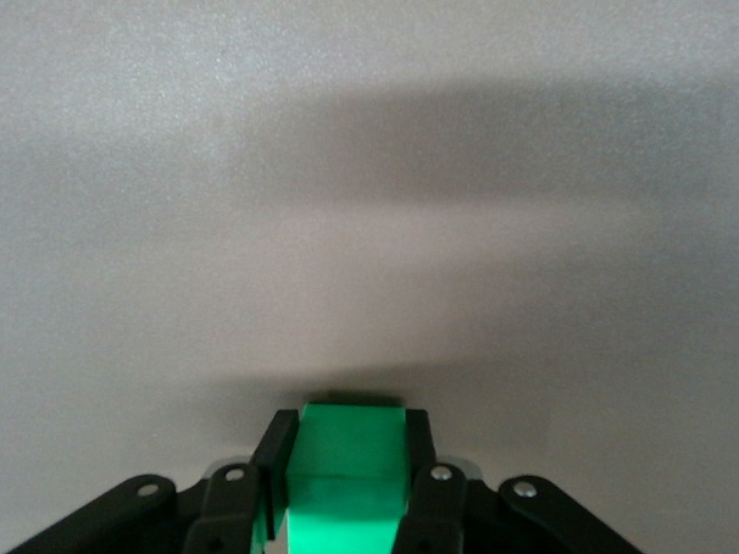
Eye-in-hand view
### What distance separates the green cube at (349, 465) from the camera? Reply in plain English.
It's about 129 mm away.

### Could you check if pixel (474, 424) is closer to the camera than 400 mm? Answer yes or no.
yes

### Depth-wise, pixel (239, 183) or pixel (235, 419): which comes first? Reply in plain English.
Should be pixel (239, 183).

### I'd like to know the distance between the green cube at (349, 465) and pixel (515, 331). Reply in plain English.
Just about 68 mm.

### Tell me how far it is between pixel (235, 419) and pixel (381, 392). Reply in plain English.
I'd say 54 mm.

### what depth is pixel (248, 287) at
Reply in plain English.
Depth: 155 mm.

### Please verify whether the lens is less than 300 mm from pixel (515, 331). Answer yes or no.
yes

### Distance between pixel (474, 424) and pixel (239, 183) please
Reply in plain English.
~113 mm

